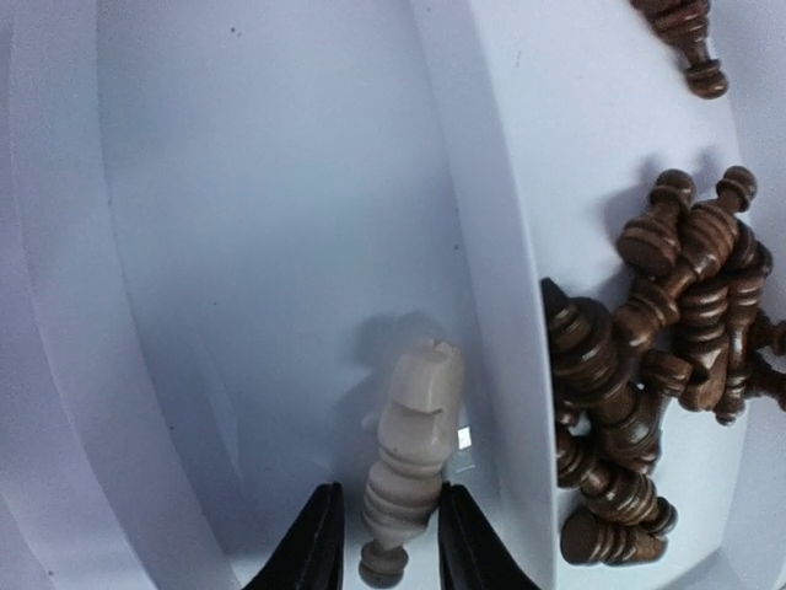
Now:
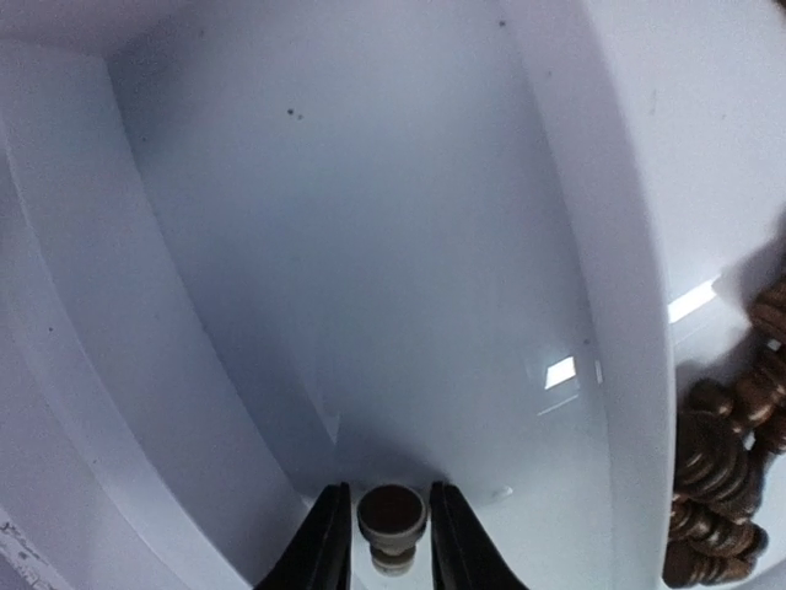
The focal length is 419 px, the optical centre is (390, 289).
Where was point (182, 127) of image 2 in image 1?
[146, 33]
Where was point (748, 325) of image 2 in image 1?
[618, 261]
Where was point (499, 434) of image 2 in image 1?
[370, 341]
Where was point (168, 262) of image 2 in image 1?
[98, 138]
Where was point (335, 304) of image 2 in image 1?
[232, 186]
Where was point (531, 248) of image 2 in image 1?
[406, 154]
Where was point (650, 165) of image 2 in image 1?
[513, 104]
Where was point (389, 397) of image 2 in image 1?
[265, 286]
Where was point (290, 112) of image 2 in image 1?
[232, 30]
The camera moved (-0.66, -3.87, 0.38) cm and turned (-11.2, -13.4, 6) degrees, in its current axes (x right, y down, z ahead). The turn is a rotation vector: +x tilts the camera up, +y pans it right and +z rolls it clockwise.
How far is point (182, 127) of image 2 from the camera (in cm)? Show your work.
Same point in image 1: (146, 33)
Lens distortion: too large to triangulate
Depth by eye ≈ 7.2 cm
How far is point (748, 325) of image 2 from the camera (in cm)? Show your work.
Same point in image 1: (618, 261)
Lens distortion: too large to triangulate
Depth by eye ≈ 7.1 cm
